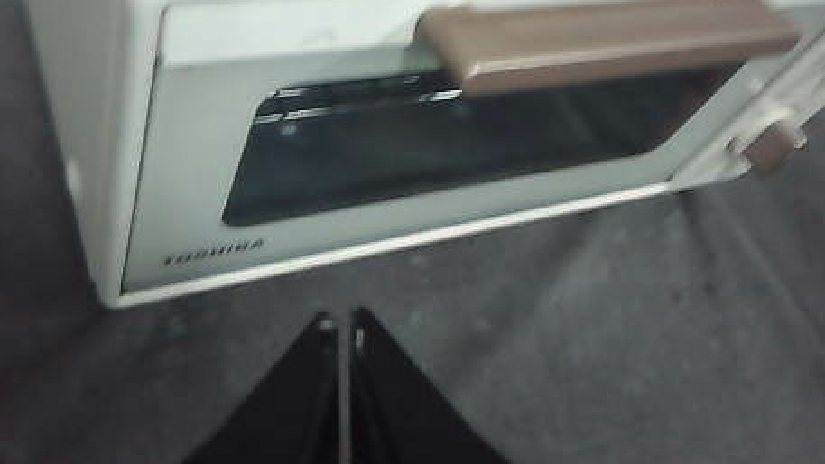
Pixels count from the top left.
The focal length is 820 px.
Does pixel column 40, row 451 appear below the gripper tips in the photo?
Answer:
Yes.
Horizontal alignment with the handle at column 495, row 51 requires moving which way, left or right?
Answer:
I'd say right.
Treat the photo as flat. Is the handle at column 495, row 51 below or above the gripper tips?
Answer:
In the photo, the handle at column 495, row 51 is above the gripper tips.
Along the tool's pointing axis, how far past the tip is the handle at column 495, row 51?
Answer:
Approximately 104 mm.
